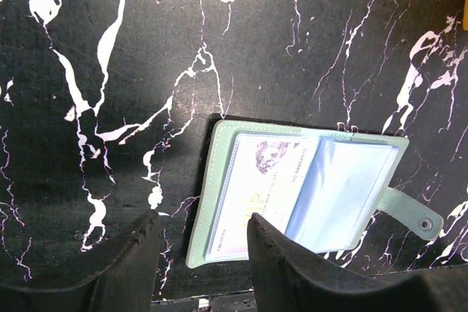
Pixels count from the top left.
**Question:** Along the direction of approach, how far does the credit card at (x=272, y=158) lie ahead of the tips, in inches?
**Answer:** 2.1 in

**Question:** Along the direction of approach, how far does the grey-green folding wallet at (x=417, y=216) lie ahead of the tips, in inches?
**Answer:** 1.9 in

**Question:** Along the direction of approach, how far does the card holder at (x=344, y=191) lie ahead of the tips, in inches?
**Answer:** 2.2 in

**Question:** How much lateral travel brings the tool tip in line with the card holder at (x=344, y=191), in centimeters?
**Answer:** right by 10.1 cm

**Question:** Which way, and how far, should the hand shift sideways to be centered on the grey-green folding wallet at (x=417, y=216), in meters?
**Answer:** right by 0.162 m

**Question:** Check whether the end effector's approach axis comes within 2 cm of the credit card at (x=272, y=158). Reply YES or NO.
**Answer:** NO

